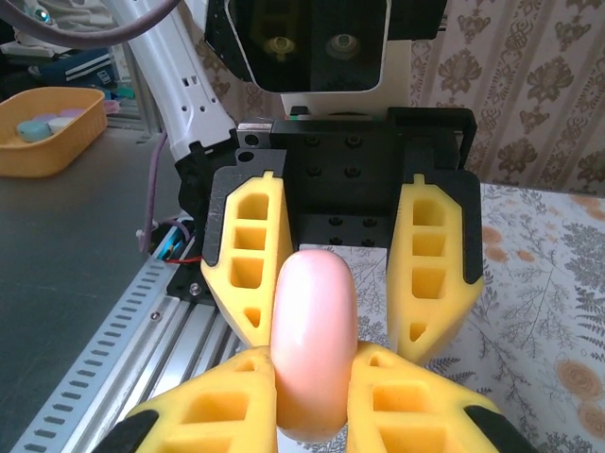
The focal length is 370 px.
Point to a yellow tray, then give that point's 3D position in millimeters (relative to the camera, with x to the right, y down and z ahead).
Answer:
[47, 127], at (-476, -182, 674)

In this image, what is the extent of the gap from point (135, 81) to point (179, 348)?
0.528m

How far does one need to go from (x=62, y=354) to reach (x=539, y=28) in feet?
2.476

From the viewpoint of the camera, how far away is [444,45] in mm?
585

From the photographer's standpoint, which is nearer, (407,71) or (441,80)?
(407,71)

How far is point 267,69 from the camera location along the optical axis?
0.374ft

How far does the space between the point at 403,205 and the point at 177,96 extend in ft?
1.026

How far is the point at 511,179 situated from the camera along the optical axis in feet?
2.318

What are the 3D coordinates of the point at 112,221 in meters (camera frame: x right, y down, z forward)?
(-0.276, -0.007, 0.524)

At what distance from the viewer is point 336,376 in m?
0.079

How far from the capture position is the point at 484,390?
0.345 m

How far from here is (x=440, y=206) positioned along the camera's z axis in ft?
0.400

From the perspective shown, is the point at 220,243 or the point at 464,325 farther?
the point at 464,325

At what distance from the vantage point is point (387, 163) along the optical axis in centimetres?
14.4

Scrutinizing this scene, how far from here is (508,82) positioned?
60.3cm

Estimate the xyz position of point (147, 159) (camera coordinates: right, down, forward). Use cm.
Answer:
(-28.4, -12.1, 66.3)

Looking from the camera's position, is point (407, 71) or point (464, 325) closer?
point (407, 71)

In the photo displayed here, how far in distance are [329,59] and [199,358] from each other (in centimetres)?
33.5
